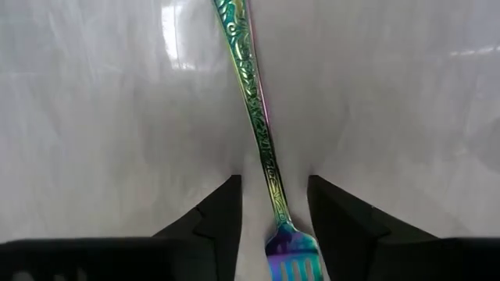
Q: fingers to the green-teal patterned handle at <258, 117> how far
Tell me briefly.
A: The fingertips are 32mm from the green-teal patterned handle at <258, 117>.
